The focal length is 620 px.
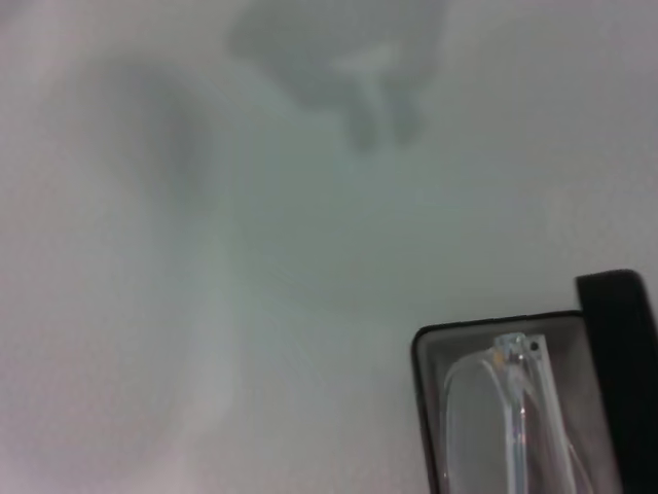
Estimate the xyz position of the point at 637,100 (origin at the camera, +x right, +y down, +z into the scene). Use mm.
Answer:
(136, -67, 284)

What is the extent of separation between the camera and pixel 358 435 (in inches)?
9.57

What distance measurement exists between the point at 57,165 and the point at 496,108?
0.196 m

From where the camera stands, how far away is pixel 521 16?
0.296m

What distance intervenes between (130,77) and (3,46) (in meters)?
0.061

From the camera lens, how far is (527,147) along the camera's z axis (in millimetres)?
278

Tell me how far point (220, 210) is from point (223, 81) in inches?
2.44

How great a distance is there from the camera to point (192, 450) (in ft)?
0.792

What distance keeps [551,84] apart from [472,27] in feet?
0.150

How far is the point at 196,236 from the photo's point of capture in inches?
10.45

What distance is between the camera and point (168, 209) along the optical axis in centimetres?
26.9

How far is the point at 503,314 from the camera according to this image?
0.256 m

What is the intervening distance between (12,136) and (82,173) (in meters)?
0.037

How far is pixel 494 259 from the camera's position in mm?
263

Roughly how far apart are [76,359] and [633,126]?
10.16 inches

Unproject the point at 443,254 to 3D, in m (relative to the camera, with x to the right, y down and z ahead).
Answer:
(0.045, 0.002, 0.264)

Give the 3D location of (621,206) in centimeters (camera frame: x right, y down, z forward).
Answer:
(12.2, -1.8, 27.0)

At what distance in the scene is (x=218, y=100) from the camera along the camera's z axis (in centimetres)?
28.3
